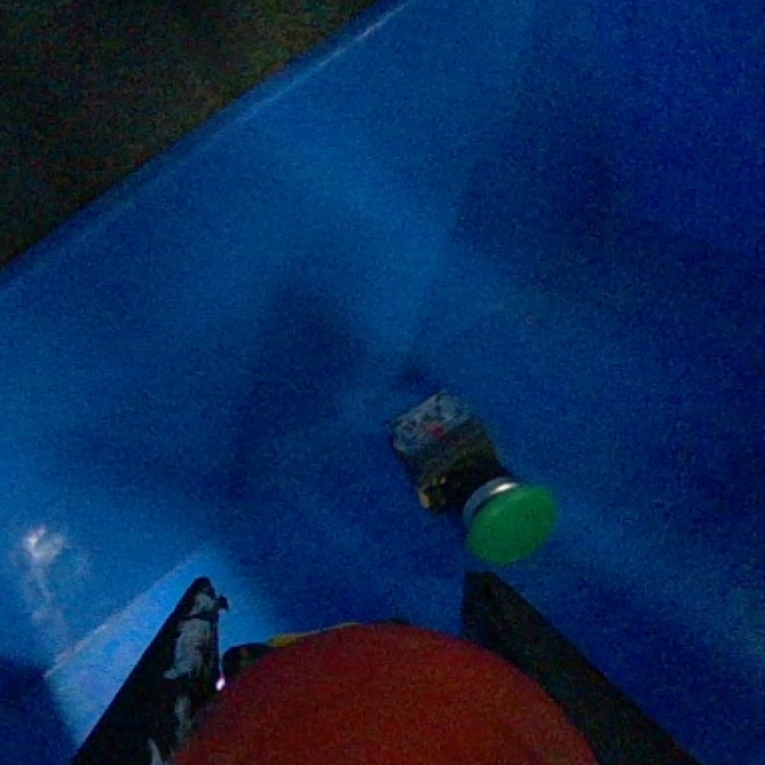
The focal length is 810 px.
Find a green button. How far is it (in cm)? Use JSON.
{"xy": [511, 525], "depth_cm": 31.7}
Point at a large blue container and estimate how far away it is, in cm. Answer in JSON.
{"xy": [579, 191], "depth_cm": 41.9}
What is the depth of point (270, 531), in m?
0.384
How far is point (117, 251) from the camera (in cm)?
29.9
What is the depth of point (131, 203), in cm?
29.4
